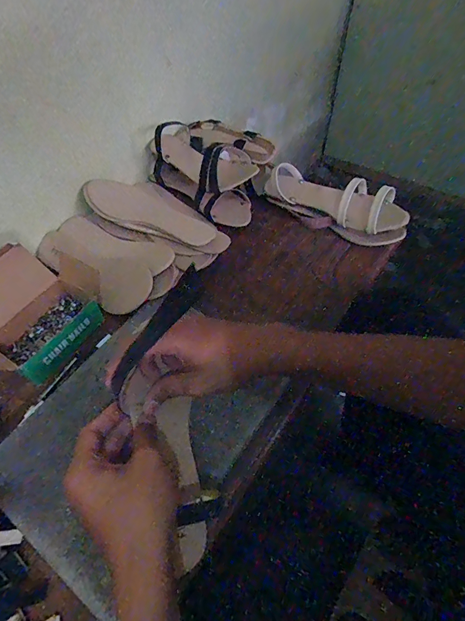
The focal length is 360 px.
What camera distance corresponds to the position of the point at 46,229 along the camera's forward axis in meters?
0.559

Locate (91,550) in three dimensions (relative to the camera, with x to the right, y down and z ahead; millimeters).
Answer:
(-128, 218, 325)

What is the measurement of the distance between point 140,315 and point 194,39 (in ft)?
2.410

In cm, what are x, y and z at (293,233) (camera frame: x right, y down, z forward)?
(9.8, -12.5, 57.9)

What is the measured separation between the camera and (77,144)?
1.801 feet

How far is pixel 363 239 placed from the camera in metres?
0.551

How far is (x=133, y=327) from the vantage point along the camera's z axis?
462 millimetres

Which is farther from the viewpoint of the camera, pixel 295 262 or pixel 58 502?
pixel 295 262

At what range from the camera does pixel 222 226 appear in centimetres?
58.8

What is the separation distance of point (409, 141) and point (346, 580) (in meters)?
0.807

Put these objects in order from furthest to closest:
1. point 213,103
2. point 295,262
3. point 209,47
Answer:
1. point 213,103
2. point 209,47
3. point 295,262

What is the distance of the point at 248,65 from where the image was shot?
2.631ft

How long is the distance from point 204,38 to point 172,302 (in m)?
0.703

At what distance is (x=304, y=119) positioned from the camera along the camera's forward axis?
900 mm

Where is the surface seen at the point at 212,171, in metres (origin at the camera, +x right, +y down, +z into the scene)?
(-0.031, -0.216, 0.557)

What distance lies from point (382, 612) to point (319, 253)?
0.427 m

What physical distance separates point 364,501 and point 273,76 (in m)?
0.838

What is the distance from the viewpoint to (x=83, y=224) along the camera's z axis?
0.576 meters

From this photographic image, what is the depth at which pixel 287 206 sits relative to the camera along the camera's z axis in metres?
0.596

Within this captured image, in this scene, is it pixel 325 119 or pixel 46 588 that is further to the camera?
pixel 325 119

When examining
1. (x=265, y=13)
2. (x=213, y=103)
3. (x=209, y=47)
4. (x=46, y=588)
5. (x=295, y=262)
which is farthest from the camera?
(x=213, y=103)

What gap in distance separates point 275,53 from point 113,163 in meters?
0.423
